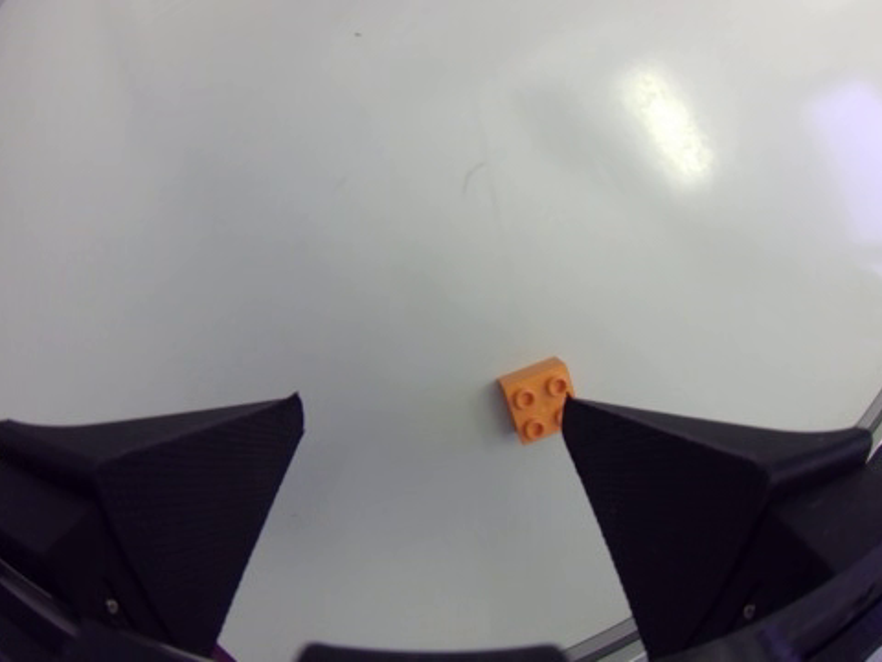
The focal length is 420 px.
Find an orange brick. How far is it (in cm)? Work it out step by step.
Pixel: (535, 387)
Edges: (510, 411), (572, 387)
Span in pixels = sqrt((572 - 510)**2 + (411 - 387)**2) = 66 px
Actual span ~ 3.1 cm
Distance from the camera = focal length * actual span / span in pixels = 420 * 3.1 / 66 = 19.7 cm
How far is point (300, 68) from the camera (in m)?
0.20
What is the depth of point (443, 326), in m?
0.20
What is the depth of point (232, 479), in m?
0.07
